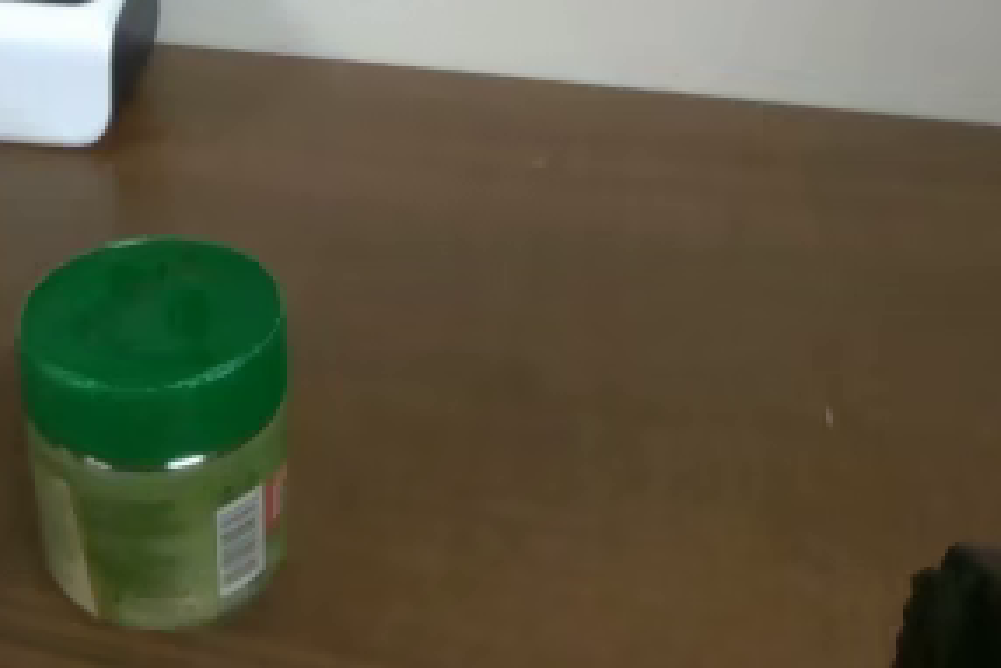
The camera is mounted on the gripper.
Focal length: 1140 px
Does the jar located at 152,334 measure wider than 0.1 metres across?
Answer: no
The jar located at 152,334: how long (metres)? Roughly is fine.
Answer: 0.10 metres
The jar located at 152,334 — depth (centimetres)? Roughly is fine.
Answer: 28 centimetres
